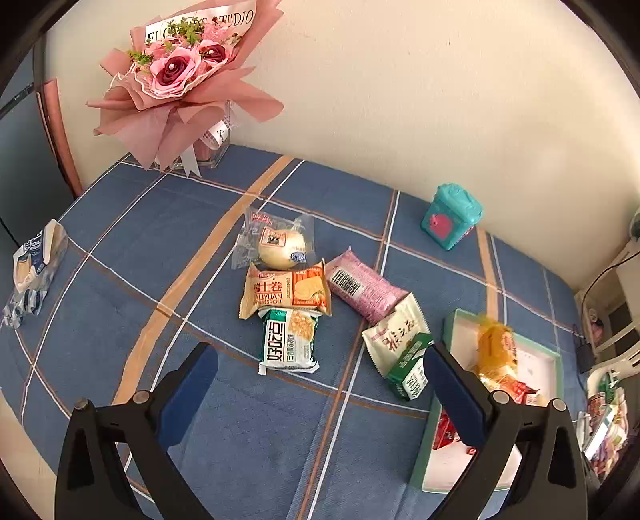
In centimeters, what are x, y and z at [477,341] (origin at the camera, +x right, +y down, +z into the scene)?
(22.9, 9.5, 29.1)

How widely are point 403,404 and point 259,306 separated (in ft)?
0.638

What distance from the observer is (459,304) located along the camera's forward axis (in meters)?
0.320

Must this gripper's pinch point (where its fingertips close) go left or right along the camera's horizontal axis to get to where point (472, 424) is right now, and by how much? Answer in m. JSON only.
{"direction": "right", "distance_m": 0.051}

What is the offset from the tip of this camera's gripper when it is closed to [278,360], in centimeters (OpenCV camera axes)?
(-3.9, 4.8, 9.4)

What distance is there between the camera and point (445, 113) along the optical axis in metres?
0.332

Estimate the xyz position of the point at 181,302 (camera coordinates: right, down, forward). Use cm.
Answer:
(-16.5, 3.3, 26.2)

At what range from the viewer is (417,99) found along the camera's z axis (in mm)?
334

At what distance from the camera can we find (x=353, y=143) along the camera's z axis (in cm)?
44.1

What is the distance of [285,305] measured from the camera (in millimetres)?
256

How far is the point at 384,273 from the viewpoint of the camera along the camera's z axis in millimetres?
328

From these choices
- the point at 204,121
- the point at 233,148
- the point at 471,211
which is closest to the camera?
the point at 204,121

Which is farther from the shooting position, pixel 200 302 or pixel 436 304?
pixel 436 304

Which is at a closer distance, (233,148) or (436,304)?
(436,304)

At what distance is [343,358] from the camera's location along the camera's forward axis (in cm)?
26.1

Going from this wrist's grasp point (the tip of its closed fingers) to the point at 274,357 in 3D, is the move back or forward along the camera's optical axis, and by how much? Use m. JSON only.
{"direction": "forward", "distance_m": 0.094}

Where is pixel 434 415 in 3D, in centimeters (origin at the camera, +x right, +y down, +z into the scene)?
(12.9, 15.6, 21.9)

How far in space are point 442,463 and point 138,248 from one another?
49.4cm

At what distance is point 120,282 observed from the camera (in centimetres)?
25.6

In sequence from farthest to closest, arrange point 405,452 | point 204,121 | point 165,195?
1. point 165,195
2. point 204,121
3. point 405,452

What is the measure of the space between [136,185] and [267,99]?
304 mm

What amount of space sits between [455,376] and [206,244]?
0.324 metres

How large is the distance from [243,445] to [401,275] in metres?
0.289

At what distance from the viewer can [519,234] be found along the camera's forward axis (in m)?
0.430

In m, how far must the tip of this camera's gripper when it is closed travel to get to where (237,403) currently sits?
0.152

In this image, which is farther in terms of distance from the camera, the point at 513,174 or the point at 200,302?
the point at 513,174

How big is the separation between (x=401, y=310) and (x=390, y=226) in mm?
167
